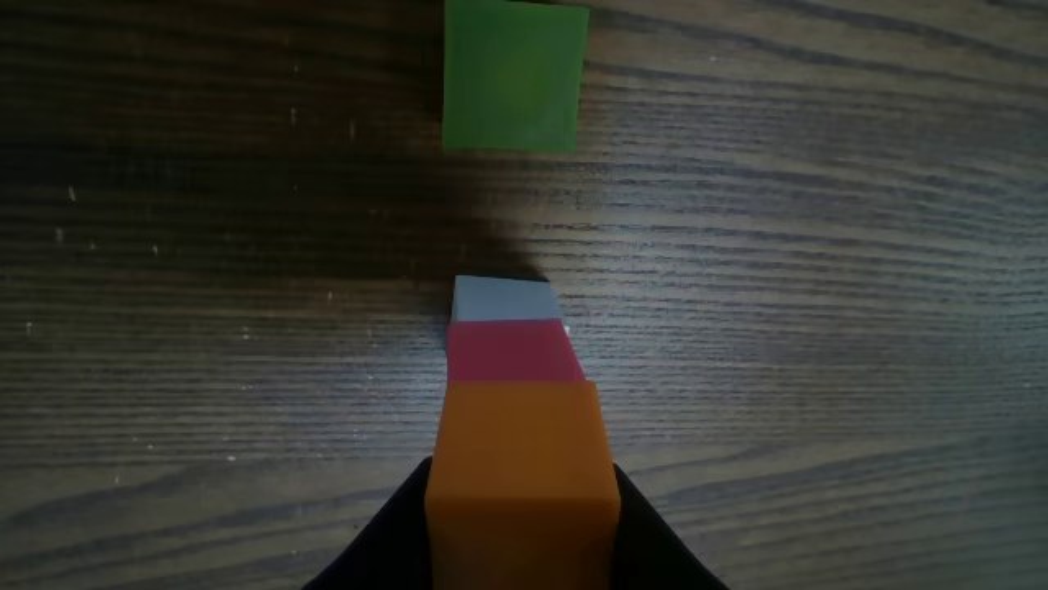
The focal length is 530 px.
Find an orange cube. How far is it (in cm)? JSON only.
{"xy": [524, 467], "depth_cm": 7.6}
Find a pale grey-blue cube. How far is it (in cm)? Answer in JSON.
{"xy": [501, 299], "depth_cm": 13.0}
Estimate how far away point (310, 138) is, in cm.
12.1
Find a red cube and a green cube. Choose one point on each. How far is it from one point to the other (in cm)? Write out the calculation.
Red cube: at (511, 351), depth: about 10.4 cm
Green cube: at (514, 74), depth: about 9.6 cm
Offset in the image plane: about 5.1 cm
Depth offset = 10.4 - 9.6 = 0.8 cm
Total distance = sqrt(offset in the image plane^2 + depth offset^2) = sqrt(5.1^2 + 0.8^2) = 5.2 cm
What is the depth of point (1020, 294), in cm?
16.5
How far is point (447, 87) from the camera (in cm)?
9.5
